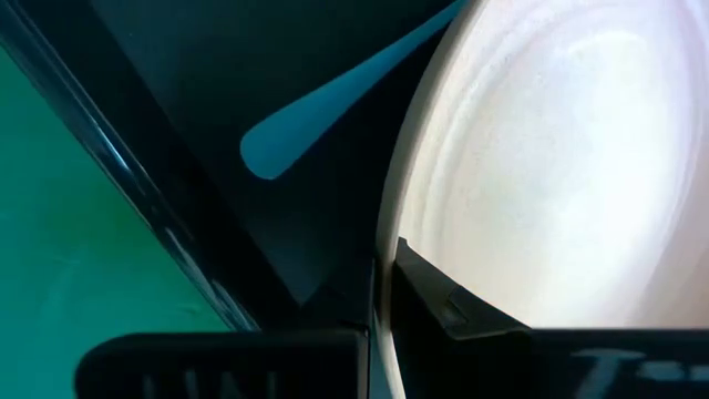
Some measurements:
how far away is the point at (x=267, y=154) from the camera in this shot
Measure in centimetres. 13.7 cm
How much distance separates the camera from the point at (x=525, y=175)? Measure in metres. 0.130 m
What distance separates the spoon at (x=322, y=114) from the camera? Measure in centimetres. 14.1 cm
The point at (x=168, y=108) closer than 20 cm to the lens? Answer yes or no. yes
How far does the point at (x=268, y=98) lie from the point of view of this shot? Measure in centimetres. 13.3 cm
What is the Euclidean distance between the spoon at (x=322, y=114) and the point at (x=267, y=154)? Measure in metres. 0.026 m
